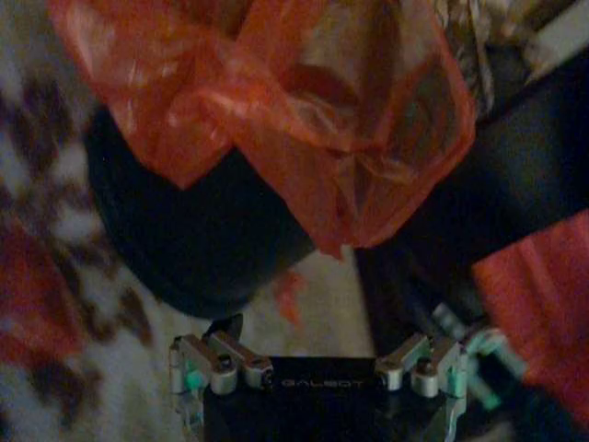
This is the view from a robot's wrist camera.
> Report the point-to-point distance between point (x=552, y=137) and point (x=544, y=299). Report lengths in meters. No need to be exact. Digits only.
0.27
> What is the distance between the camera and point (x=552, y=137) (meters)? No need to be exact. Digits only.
0.59
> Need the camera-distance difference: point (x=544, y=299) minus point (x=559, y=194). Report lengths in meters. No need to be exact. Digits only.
-0.07
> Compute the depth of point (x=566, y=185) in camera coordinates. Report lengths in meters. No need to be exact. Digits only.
0.55
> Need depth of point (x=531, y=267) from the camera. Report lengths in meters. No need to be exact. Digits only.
0.49
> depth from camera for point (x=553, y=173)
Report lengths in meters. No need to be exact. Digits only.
0.56
